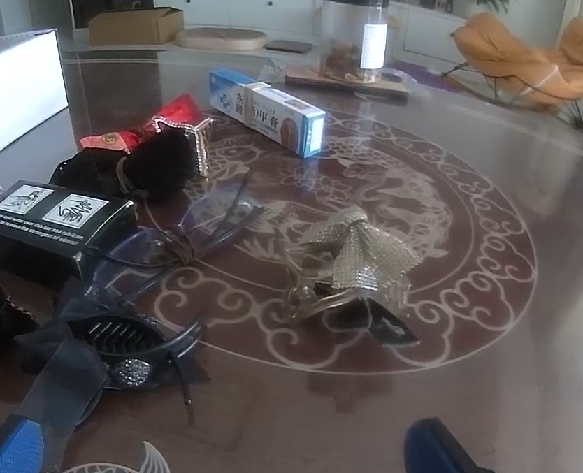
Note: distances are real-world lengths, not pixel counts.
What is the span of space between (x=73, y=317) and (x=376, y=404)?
0.148 meters

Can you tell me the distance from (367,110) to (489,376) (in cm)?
34.8

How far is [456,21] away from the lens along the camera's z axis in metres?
2.352

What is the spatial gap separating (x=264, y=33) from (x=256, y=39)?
0.665 ft

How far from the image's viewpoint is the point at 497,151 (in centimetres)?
44.2

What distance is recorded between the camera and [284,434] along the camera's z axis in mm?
176

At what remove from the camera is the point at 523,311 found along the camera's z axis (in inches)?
9.87

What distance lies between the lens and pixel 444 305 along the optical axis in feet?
0.814

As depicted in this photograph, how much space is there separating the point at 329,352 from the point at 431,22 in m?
2.762

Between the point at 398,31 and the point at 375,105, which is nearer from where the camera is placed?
the point at 375,105

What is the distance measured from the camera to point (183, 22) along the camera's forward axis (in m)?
2.795

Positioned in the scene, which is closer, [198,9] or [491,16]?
[491,16]

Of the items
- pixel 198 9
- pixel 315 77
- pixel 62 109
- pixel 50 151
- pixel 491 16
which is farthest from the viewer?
pixel 198 9

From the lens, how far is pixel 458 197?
0.349m

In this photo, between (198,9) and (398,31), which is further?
(198,9)

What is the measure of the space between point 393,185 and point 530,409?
208 millimetres

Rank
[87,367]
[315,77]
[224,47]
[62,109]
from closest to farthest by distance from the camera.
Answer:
[87,367], [62,109], [315,77], [224,47]

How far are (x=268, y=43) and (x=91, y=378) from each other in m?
2.767

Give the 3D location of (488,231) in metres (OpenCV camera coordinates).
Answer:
(0.156, -0.008, 0.315)

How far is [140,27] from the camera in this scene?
2544 mm

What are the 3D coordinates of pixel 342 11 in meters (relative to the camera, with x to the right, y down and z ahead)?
(0.072, -0.277, 0.478)

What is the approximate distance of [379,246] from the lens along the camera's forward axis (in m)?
0.192

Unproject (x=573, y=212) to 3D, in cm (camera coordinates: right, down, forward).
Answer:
(28.5, -3.5, 36.6)
